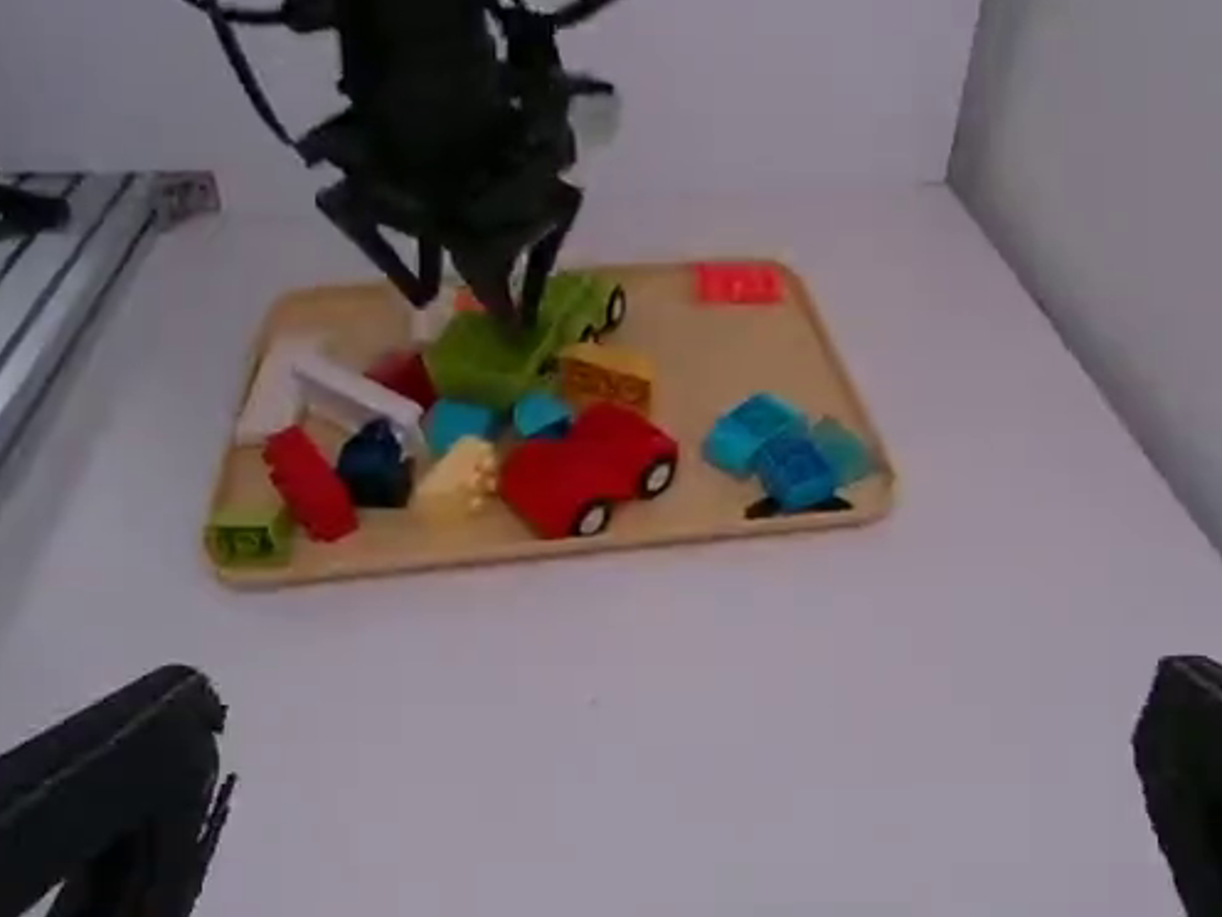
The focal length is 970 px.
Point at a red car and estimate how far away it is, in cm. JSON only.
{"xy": [562, 484], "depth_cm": 51.5}
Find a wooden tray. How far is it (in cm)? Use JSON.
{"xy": [715, 351], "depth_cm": 65.7}
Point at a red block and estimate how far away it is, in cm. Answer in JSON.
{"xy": [316, 496], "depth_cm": 49.8}
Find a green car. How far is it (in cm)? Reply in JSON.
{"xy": [481, 363], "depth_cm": 57.3}
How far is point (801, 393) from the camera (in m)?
0.63
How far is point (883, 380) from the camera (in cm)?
64.4
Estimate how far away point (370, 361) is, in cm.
63.6
